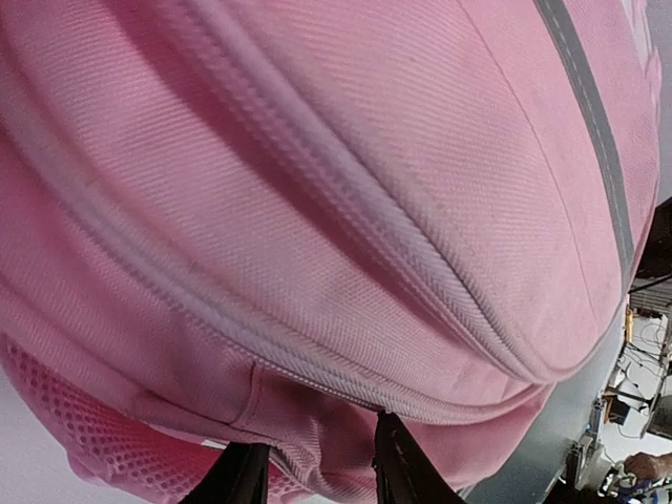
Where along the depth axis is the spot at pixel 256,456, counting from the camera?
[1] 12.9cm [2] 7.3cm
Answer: [2]
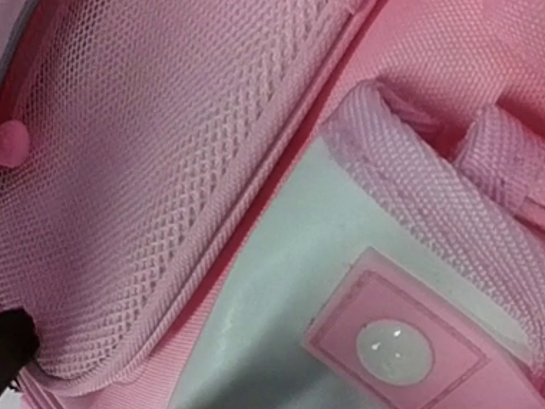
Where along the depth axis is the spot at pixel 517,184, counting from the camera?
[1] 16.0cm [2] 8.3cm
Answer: [2]
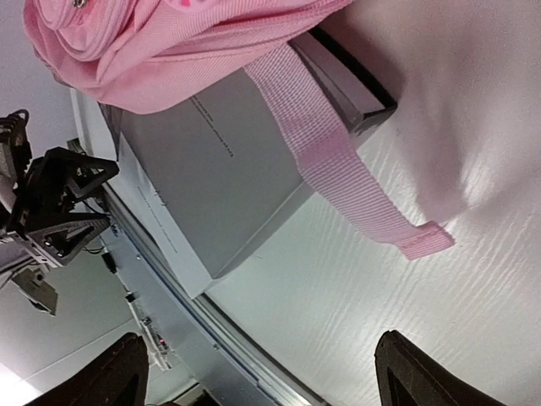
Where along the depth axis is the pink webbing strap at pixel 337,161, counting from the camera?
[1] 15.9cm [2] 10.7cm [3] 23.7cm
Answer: [2]
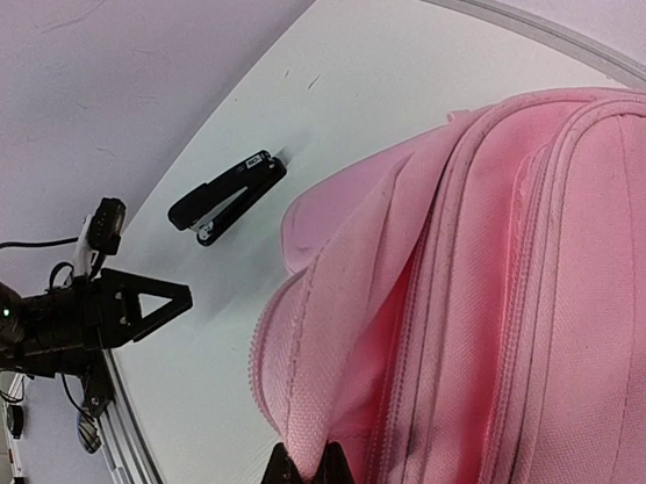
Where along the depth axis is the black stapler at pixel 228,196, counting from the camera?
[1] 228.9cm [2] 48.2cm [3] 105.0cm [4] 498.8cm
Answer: [2]
